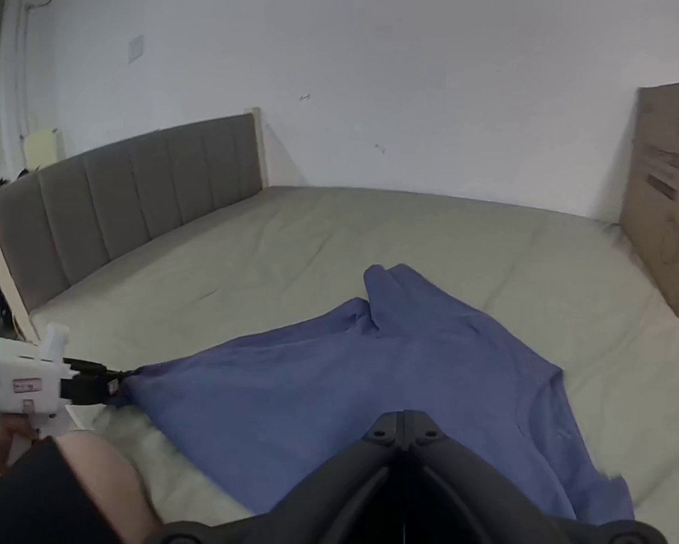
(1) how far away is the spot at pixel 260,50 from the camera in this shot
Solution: 122.6 centimetres.
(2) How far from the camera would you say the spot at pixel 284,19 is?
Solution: 111.0 centimetres.
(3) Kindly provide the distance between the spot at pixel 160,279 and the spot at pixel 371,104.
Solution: 93.3 centimetres.
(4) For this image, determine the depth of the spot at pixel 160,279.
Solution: 75.7 centimetres.
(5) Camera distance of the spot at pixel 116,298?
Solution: 70.2 centimetres.
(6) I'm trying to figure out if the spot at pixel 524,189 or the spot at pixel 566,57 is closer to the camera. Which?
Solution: The spot at pixel 566,57.
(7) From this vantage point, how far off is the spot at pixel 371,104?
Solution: 112.8 centimetres.
